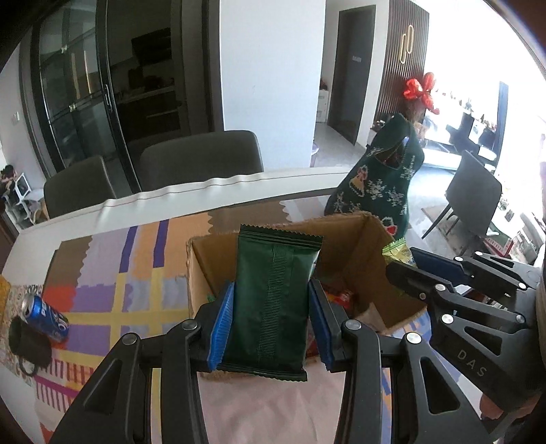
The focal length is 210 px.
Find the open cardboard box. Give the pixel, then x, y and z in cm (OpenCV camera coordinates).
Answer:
(369, 246), at (13.3, 1.9, 26.1)

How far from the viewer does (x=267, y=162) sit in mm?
1367

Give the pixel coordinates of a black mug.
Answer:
[27, 348]

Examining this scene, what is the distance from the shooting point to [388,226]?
0.34 m

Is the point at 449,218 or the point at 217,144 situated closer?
the point at 217,144

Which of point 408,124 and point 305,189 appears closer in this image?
point 408,124

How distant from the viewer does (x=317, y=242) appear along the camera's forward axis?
0.12 m

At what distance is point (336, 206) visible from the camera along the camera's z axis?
386 mm

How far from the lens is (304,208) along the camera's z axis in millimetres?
473

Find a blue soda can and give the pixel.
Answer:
(44, 318)

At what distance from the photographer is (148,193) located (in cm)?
50.6

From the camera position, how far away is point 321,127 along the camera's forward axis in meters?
2.95

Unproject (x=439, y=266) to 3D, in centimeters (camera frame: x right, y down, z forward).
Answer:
(11.9, 2.4, 11.1)

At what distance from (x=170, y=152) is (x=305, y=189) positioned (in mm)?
387

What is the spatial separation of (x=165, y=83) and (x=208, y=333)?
3367mm

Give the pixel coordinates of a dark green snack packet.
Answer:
[273,304]

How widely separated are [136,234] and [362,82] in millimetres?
3034

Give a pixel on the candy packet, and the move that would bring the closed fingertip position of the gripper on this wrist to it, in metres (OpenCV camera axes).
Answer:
(396, 251), offset (0.091, -0.021, 0.002)

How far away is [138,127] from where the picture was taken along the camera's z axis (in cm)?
236.0

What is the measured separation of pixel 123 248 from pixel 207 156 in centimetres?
33.1

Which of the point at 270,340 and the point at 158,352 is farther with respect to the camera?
the point at 270,340

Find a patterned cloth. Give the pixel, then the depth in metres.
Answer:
(137, 273), 0.336 metres

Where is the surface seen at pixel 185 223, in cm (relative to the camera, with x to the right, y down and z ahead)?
(-18.5, -1.9, 43.2)
